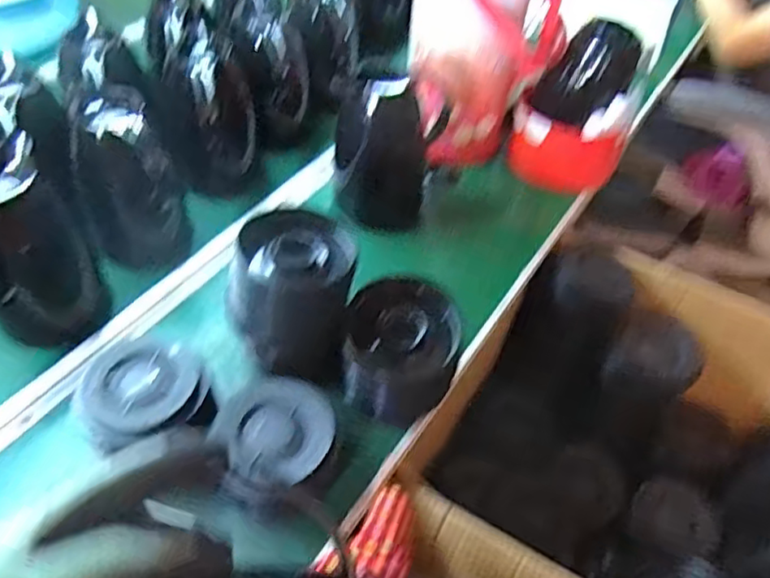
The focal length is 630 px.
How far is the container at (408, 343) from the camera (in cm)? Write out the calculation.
Endpoints: (403, 276), (404, 429)
Actual span ≈ 16.4 cm
Span in pixels = √((404 − 403)² + (429 − 276)²) = 153 px
Depth = focal length × actual span / span in pixels = 630 × 16.4 / 153 = 67.5 cm
